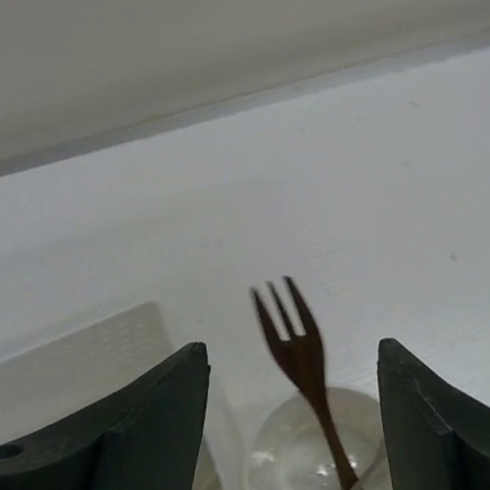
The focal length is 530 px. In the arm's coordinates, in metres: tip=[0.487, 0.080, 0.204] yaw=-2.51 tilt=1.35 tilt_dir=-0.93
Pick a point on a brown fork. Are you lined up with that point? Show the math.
Brown fork: at (298, 354)
Spot straight below the gripper: (317, 449)
Gap right in the picture ≈ -0.004 m
Gap up in the picture ≈ 0.027 m
Picture right, in the arm's axes = (cos(yaw), sin(yaw)) = (cos(-2.51), sin(-2.51)) = (-0.807, -0.590)
Picture up, in the arm's axes = (-sin(yaw), cos(yaw)) = (0.590, -0.807)
Move = gap right × picture right + gap up × picture up = -0.004 × (-0.807, -0.590) + 0.027 × (0.590, -0.807) = (0.019, -0.019) m
Target = tip + move = (0.487, 0.080) + (0.019, -0.019) = (0.506, 0.061) m
Length of the move = √(0.019² + (-0.019)²) = 0.027 m
Lined up (within 0.02 m)? 0.027 ≥ 0.02, so no
